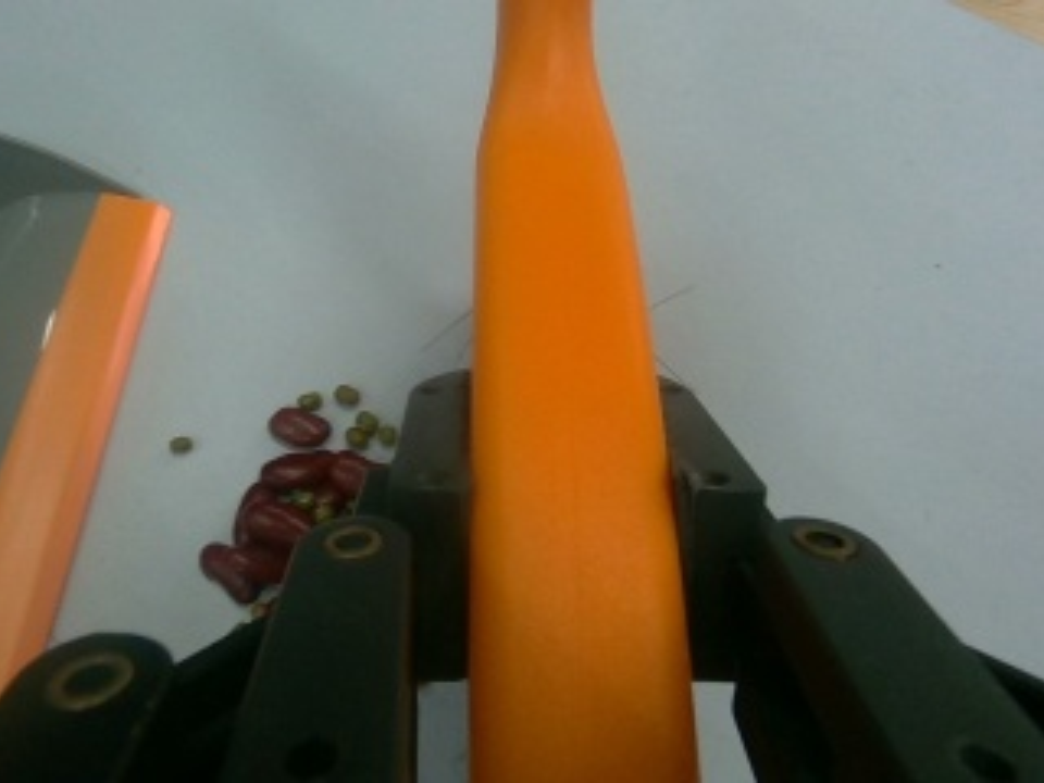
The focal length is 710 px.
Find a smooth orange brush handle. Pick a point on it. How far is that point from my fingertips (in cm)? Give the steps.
Where the fingertips would meet: pixel (537, 432), depth: about 11.2 cm
Smooth orange brush handle: pixel (582, 712), depth: about 6.7 cm
Forward = object depth - fingertip depth = 6.7 - 11.2 = -4.5 cm
Right of the fingertips: about 0.1 cm
Down from the fingertips: about 2.4 cm
Distance = sqrt(forward^2 + right^2 + down^2) = sqrt((-4.5)^2 + 0.1^2 + 2.4^2) = 5.1 cm
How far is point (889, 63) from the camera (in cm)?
21.1
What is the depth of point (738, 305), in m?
0.171
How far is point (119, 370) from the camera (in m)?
0.160
